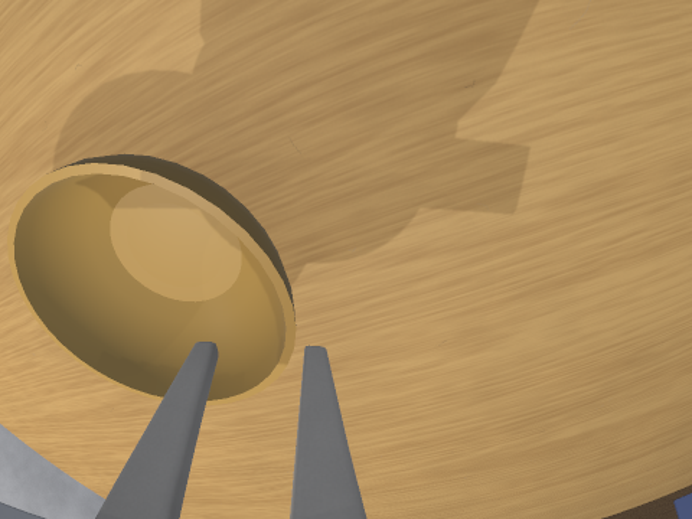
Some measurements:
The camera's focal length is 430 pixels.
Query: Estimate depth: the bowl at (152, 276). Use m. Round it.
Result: Around 0.16 m.
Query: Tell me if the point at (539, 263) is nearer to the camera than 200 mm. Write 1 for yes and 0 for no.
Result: 1
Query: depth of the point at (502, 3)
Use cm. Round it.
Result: 10 cm or so.
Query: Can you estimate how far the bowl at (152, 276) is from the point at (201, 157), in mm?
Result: ~57 mm
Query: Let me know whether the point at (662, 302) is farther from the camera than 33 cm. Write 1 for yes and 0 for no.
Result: 0
